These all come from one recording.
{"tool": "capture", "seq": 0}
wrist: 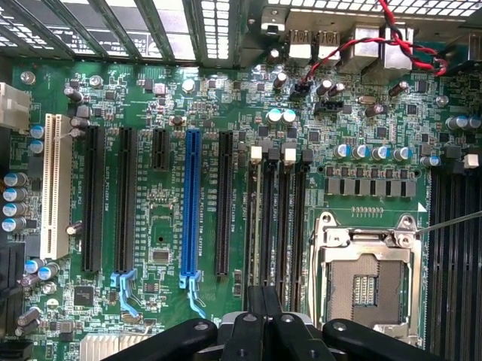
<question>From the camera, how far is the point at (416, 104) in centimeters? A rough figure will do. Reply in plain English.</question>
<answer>The picture puts the point at (416, 104) at a depth of 20 cm.</answer>
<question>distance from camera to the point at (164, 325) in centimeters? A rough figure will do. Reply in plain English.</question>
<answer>The range from the camera to the point at (164, 325) is 19 cm.</answer>
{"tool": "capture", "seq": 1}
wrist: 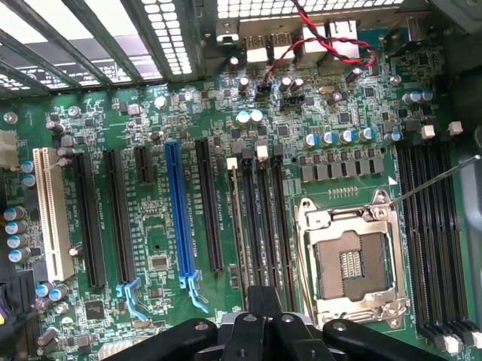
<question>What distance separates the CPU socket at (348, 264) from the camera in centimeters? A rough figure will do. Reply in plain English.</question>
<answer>The distance from the camera to the CPU socket at (348, 264) is 21 cm.</answer>
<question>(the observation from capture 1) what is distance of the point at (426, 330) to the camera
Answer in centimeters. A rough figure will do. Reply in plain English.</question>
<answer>The depth at the point at (426, 330) is 21 cm.</answer>
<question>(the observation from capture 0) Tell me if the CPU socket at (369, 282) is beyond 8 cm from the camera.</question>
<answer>yes</answer>
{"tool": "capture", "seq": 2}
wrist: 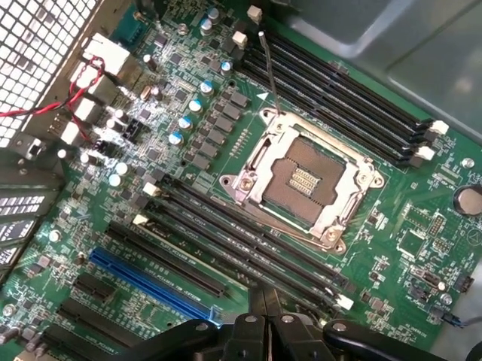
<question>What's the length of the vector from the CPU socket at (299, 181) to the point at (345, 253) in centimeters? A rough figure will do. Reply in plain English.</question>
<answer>A string stretched from the CPU socket at (299, 181) to the point at (345, 253) would measure 6 cm.</answer>
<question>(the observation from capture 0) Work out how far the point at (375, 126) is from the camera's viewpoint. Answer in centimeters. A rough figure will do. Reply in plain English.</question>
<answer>Measured from the camera, the point at (375, 126) is 20 cm away.</answer>
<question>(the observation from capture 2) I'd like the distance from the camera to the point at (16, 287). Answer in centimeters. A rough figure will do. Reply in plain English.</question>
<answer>The picture puts the point at (16, 287) at a depth of 20 cm.</answer>
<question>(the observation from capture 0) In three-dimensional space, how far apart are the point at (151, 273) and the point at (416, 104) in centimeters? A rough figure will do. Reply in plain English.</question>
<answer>Taking depth into account, the point at (151, 273) and the point at (416, 104) are 21 cm apart.</answer>
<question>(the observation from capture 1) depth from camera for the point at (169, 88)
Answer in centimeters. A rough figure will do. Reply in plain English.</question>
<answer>The estimated depth of the point at (169, 88) from the camera is 21 cm.</answer>
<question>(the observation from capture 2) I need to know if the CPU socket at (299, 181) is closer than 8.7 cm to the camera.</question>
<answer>no</answer>
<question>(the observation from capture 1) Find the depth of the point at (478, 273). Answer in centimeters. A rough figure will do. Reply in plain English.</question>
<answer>The point at (478, 273) lies at roughly 22 cm from the camera.</answer>
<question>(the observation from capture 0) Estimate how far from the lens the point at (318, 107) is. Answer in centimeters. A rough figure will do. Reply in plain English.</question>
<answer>Seen from the camera, the point at (318, 107) lies at a depth of 19 cm.</answer>
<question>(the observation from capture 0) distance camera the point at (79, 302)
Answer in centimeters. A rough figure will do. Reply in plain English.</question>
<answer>From where the picture was taken, the point at (79, 302) is about 19 cm away.</answer>
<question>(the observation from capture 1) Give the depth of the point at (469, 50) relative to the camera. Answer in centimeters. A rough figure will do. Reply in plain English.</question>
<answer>Measured from the camera, the point at (469, 50) is 20 cm away.</answer>
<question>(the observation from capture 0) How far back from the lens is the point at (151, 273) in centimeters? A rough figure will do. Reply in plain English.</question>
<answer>The camera is separated from the point at (151, 273) by 19 cm.</answer>
